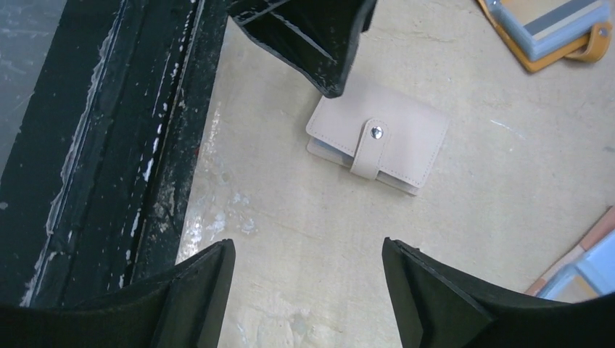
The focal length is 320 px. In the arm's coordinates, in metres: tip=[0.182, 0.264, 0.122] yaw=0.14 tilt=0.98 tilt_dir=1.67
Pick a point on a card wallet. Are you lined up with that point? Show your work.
Card wallet: at (376, 132)
Where the gripper would land, going straight down: (302, 233)
Gap right in the picture ≈ 0.059 m
Gap up in the picture ≈ 0.080 m
Picture right, in the arm's axes = (cos(yaw), sin(yaw)) = (cos(0.14), sin(0.14)) = (0.990, 0.140)
Picture up, in the arm's axes = (-sin(yaw), cos(yaw)) = (-0.140, 0.990)
Move = gap right × picture right + gap up × picture up = 0.059 × (0.990, 0.140) + 0.080 × (-0.140, 0.990) = (0.047, 0.087) m
Target = tip + move = (0.182, 0.264) + (0.047, 0.087) = (0.229, 0.351) m
Distance to move = √(0.047² + 0.087²) = 0.099 m
Lined up (within 0.02 m)? 0.099 ≥ 0.02, so no
